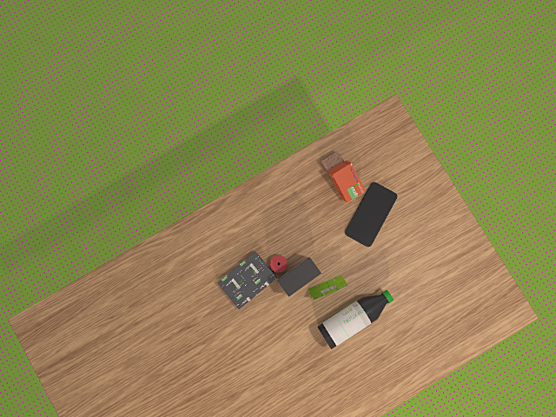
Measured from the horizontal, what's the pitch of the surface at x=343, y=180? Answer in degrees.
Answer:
26
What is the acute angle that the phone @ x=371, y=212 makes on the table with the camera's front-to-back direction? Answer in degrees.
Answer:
30
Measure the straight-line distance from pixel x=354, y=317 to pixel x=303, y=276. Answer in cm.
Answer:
15.1
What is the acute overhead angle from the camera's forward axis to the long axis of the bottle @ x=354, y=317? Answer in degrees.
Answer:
58
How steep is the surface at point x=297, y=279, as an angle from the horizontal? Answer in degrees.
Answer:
0
